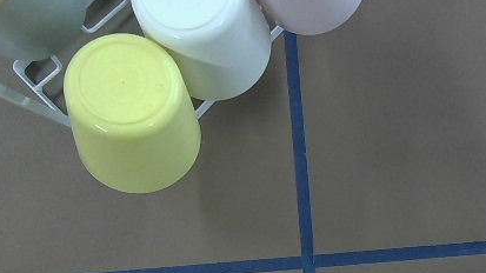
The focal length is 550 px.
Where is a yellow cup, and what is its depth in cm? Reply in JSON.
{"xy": [135, 128], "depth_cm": 27.3}
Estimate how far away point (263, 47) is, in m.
0.331
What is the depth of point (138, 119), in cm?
27.3
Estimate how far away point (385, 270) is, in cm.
41.9
